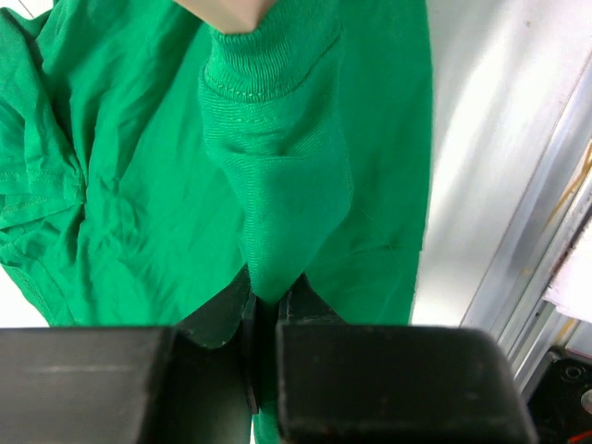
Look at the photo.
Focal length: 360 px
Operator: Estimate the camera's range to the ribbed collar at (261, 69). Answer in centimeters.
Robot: 8.3
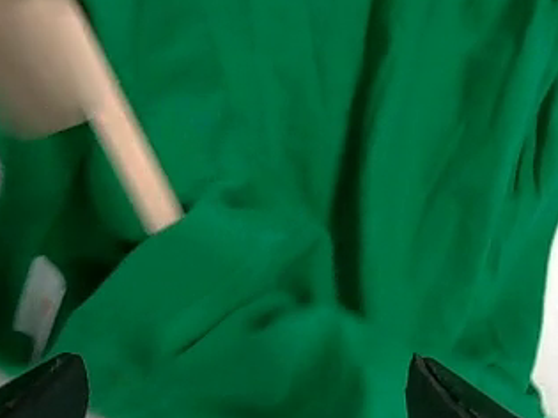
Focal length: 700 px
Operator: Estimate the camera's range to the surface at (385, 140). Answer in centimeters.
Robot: 32.1
